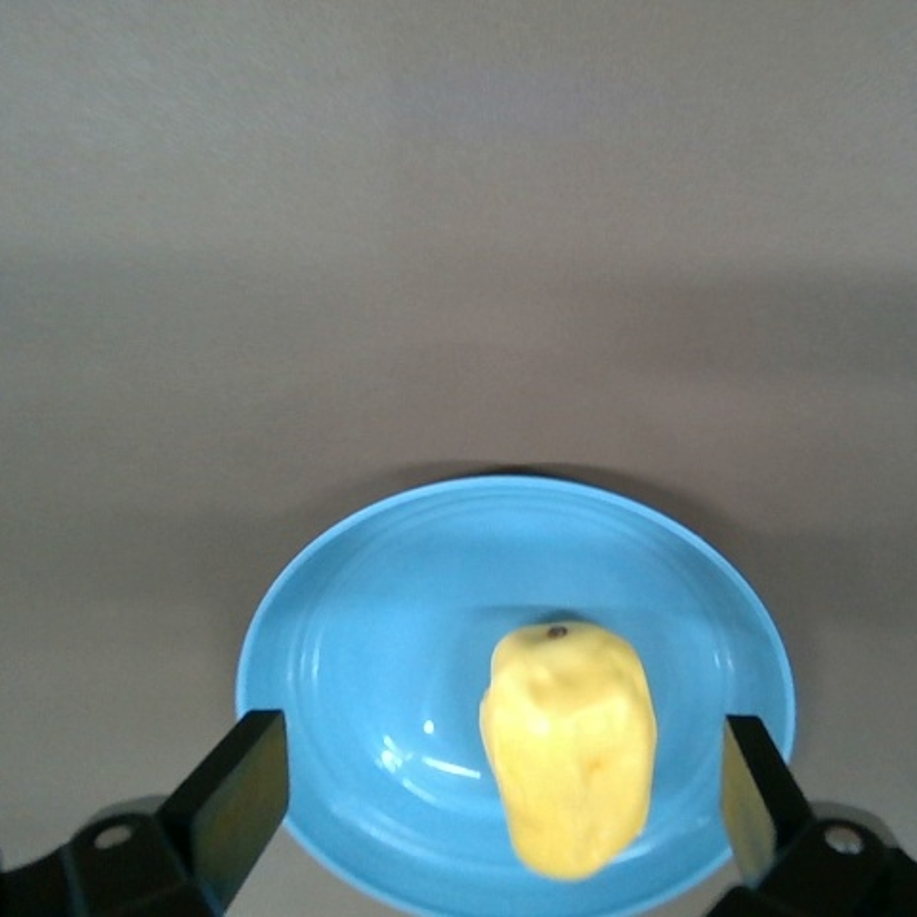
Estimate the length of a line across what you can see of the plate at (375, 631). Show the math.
Physical span ~ 19.3 cm
Edges: (237, 696), (791, 696)
Span in pixels = 791 - 237 = 554 px
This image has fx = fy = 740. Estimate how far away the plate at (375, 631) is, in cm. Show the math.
Distance from the camera = focal length * physical span / span in pixels = 740 * 19.3 / 554 = 25.8 cm
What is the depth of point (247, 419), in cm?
24.8
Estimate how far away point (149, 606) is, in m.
0.273
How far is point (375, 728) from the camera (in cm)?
28.3
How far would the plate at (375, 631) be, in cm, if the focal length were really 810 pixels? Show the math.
Distance from the camera = focal length * physical span / span in pixels = 810 * 19.3 / 554 = 28.2 cm
